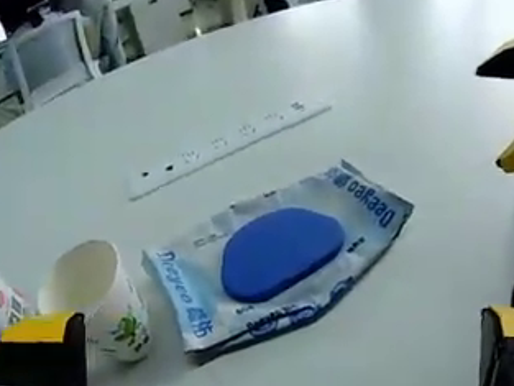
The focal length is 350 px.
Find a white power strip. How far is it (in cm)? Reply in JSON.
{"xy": [148, 179], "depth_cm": 41.3}
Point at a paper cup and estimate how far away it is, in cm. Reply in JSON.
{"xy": [91, 283], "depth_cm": 22.5}
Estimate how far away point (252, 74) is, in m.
0.617
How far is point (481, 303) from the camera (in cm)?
21.5
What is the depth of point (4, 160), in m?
0.566
